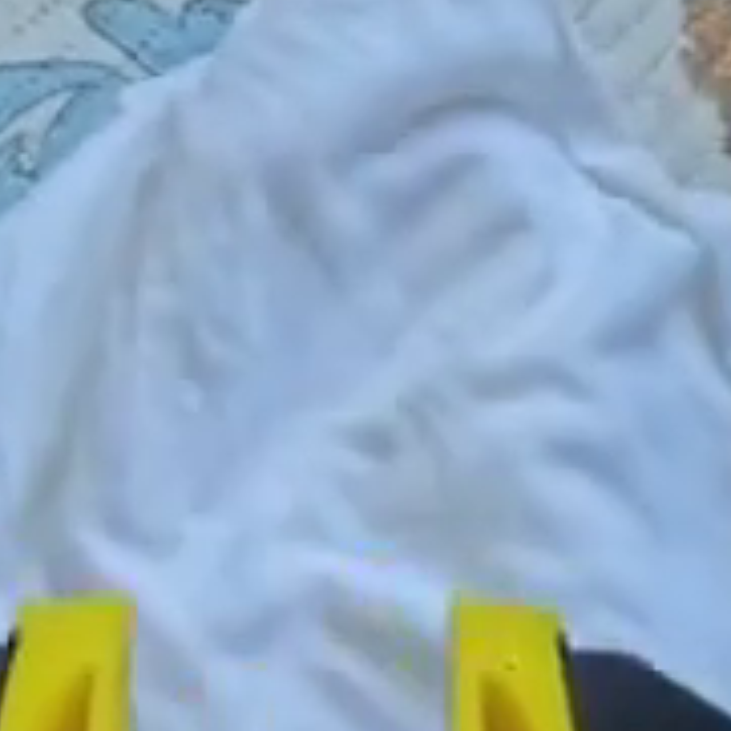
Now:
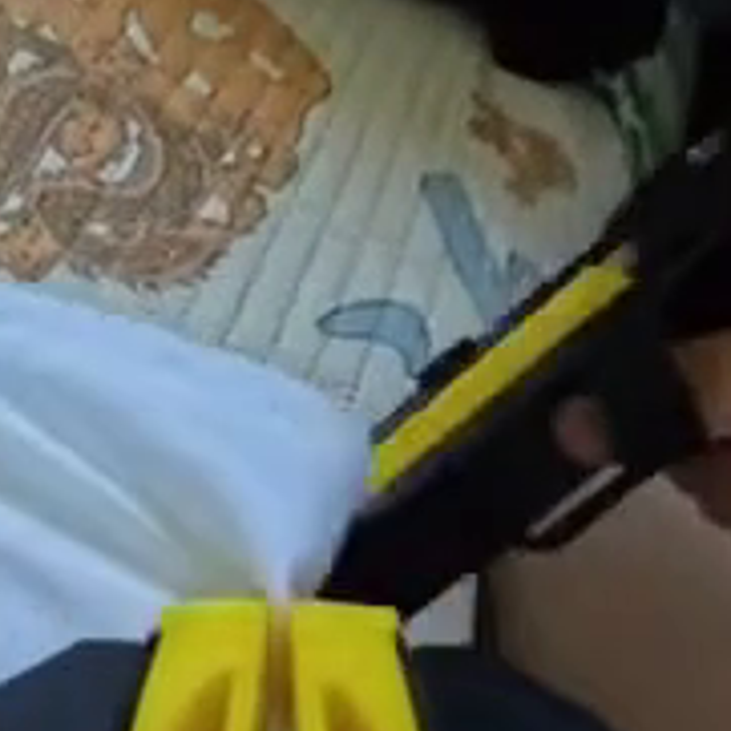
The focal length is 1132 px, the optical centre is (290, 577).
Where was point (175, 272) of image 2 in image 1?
out of view
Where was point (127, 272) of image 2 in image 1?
out of view
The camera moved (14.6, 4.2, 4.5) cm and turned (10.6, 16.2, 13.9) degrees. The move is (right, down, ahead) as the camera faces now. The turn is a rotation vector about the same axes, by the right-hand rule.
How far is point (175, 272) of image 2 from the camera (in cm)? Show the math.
Same point in image 1: out of view, so can't triangulate
Estimated depth ≈ 32.7 cm
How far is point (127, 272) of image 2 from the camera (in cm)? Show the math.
Same point in image 1: out of view, so can't triangulate
Estimated depth ≈ 32.1 cm
